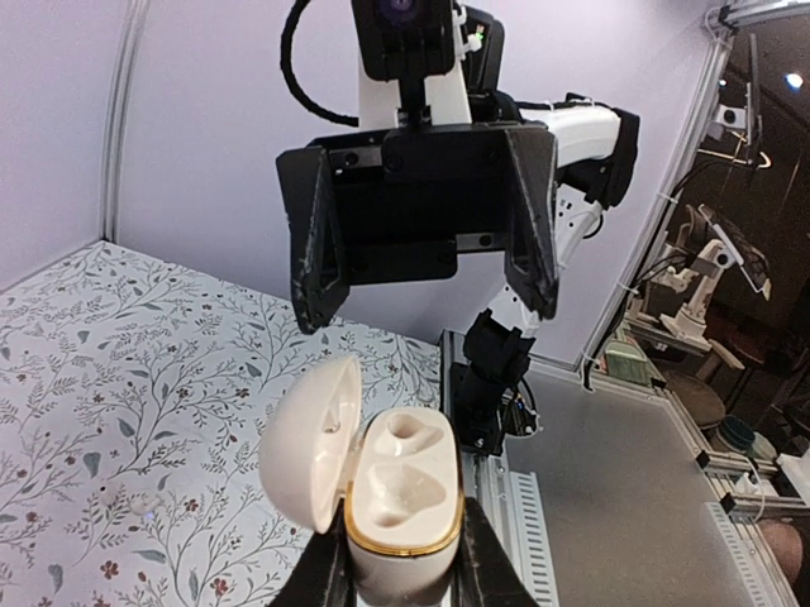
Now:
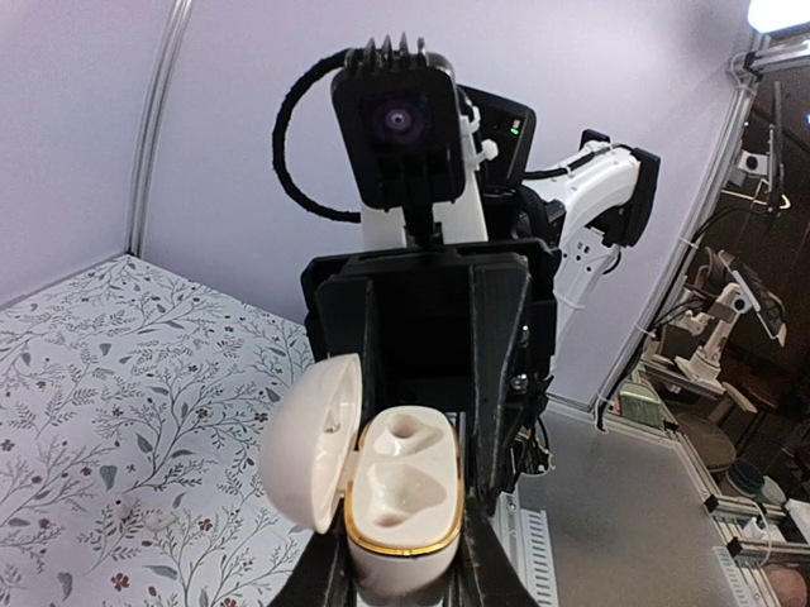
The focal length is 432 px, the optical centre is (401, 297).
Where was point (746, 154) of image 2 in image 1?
[723, 108]
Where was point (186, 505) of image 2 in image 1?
[171, 486]
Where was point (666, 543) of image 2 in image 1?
[659, 500]
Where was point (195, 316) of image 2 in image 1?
[172, 297]
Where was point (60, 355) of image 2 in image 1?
[39, 347]
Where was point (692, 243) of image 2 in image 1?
[672, 198]
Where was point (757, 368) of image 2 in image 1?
[743, 325]
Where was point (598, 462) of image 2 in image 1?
[586, 421]
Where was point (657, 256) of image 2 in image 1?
[636, 211]
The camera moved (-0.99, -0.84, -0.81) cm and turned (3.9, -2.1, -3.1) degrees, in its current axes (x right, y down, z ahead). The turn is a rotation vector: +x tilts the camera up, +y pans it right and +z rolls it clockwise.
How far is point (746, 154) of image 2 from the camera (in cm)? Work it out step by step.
Same point in image 1: (723, 108)
Lens distortion: too large to triangulate
Depth by eye ≈ 57.0 cm
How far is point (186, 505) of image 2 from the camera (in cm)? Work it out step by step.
Same point in image 1: (171, 486)
Lens distortion: too large to triangulate
Depth by eye ≈ 35.5 cm
